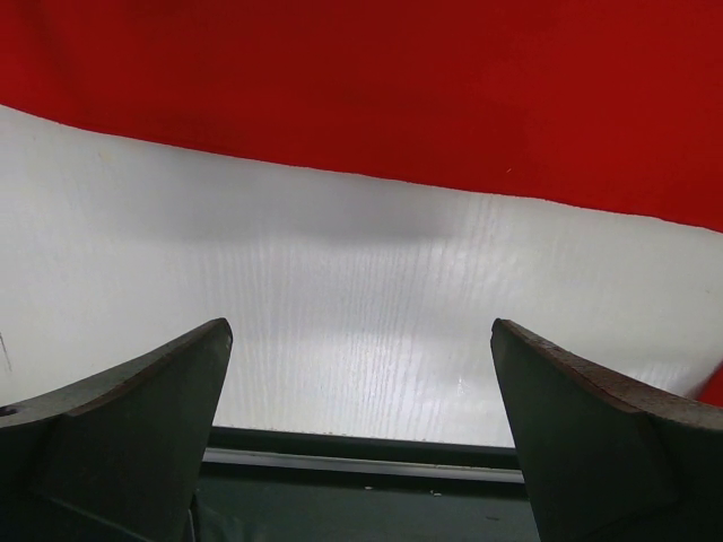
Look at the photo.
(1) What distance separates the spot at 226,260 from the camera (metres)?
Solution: 0.190
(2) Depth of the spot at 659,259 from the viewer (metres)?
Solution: 0.186
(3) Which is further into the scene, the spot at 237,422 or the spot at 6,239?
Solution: spot at 237,422
